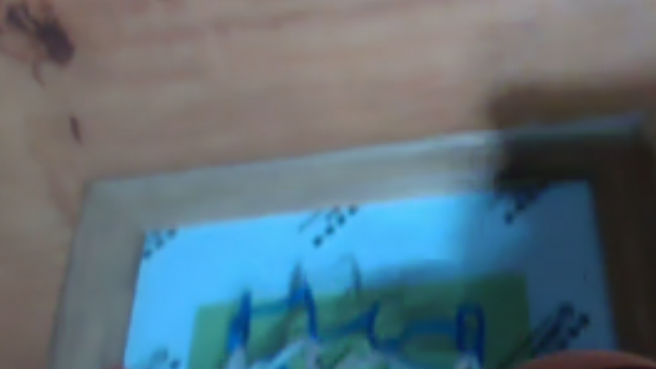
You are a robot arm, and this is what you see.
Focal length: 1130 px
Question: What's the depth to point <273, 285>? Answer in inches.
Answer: The camera is 18.7 in from point <273, 285>.

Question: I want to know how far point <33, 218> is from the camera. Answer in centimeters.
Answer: 54.8 cm.

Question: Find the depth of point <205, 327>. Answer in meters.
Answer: I'd estimate 0.467 m.

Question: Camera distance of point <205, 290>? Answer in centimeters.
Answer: Maybe 48.0 cm.

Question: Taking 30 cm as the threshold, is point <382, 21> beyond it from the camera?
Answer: yes

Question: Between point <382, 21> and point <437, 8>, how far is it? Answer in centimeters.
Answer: About 2.5 cm, straight-line.

